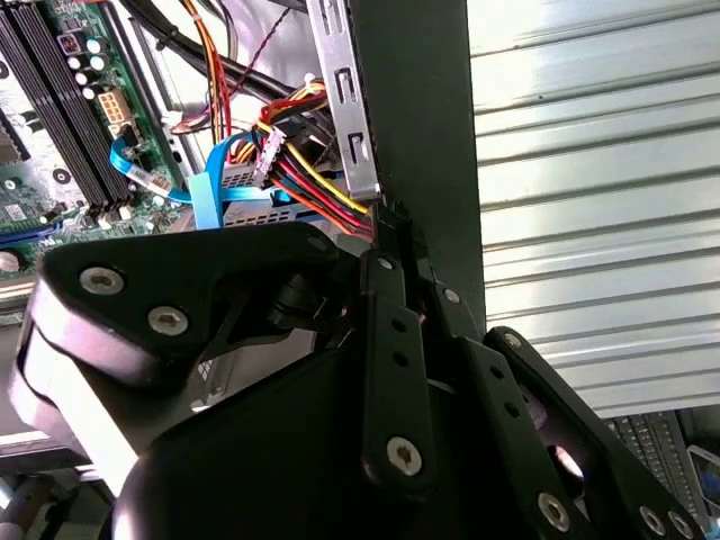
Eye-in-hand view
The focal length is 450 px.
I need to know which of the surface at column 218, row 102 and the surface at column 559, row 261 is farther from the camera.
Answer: My answer is the surface at column 559, row 261.
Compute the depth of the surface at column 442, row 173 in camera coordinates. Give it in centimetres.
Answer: The camera is 16.5 cm from the surface at column 442, row 173.
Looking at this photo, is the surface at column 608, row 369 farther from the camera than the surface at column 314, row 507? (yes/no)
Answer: yes
